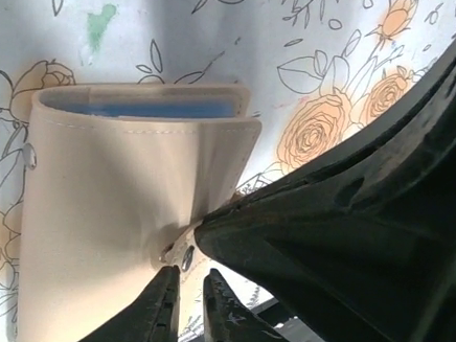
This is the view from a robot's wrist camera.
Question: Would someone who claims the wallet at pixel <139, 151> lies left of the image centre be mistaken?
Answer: no

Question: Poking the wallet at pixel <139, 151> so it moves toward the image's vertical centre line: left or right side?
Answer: left

